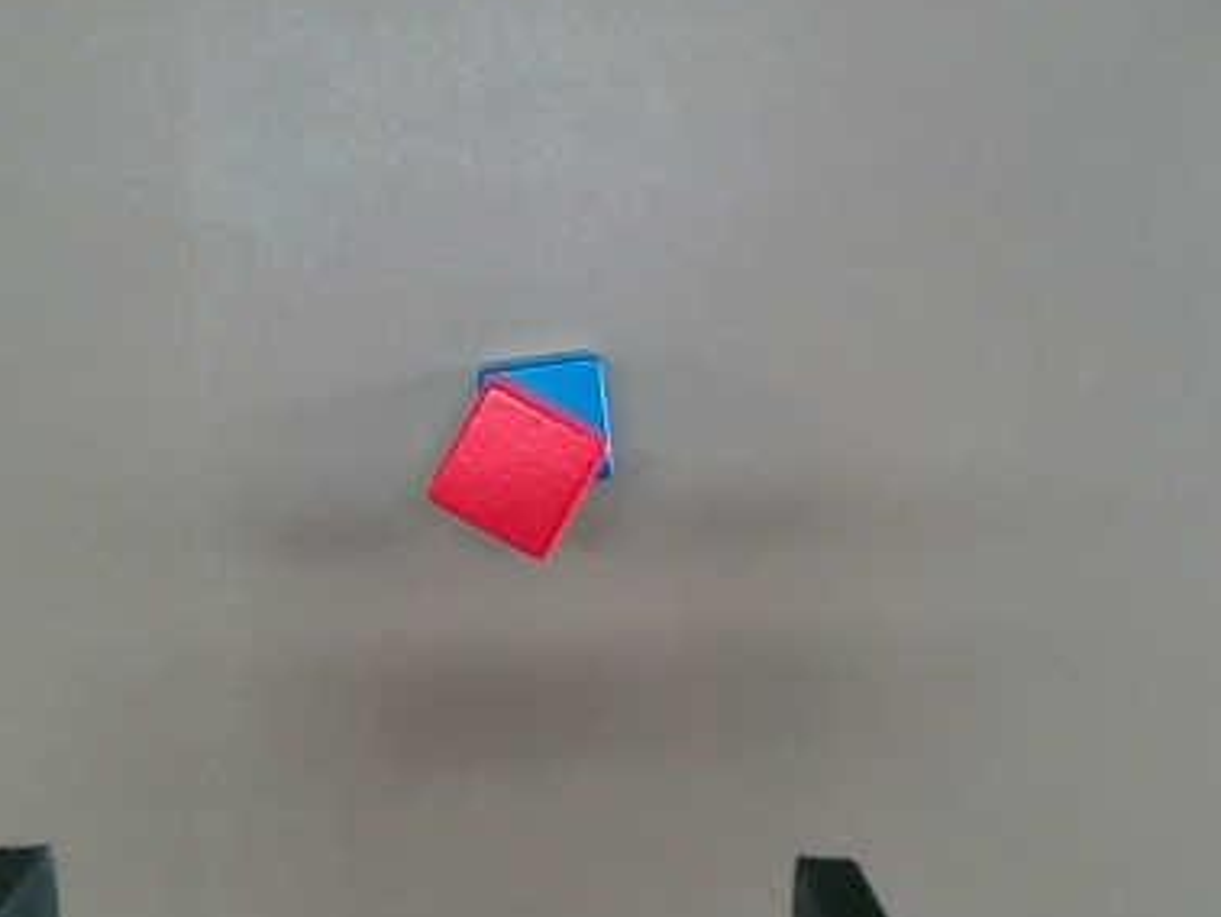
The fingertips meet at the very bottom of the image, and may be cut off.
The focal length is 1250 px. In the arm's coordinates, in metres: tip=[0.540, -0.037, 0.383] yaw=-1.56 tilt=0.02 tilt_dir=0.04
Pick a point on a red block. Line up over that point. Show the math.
Red block: at (521, 469)
Spot straight below the gripper: (482, 519)
Offset right in the image: about 0.014 m
Offset up in the image: about 0.018 m
Image right, in the arm's axes = (cos(yaw), sin(yaw)) = (cos(-1.56), sin(-1.56)) = (0.011, -1.000)
Image up, in the arm's axes = (-sin(yaw), cos(yaw)) = (1.000, 0.011)
Move = offset right * image right + offset up * image up = 0.014 * (0.011, -1.000) + 0.018 * (1.000, 0.011) = (0.018, -0.014) m
New position = tip + move = (0.540, -0.037) + (0.018, -0.014) = (0.558, -0.051) m
Distance to move = sqrt(0.018^2 + (-0.014)^2) = 0.023 m
Lined up already (within 0.02 m)? 0.023 >= 0.02, so no
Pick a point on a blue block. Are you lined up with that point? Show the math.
Blue block: at (570, 382)
Spot straight below the gripper: (482, 519)
Offset right in the image: about 0.035 m
Offset up in the image: about 0.047 m
Image right, in the arm's axes = (cos(yaw), sin(yaw)) = (cos(-1.56), sin(-1.56)) = (0.011, -1.000)
Image up, in the arm's axes = (-sin(yaw), cos(yaw)) = (1.000, 0.011)
Move = offset right * image right + offset up * image up = 0.035 * (0.011, -1.000) + 0.047 * (1.000, 0.011) = (0.047, -0.034) m
New position = tip + move = (0.540, -0.037) + (0.047, -0.034) = (0.587, -0.071) m
Distance to move = sqrt(0.047^2 + (-0.034)^2) = 0.058 m
Lined up (within 0.02 m)? 0.058 >= 0.02, so no
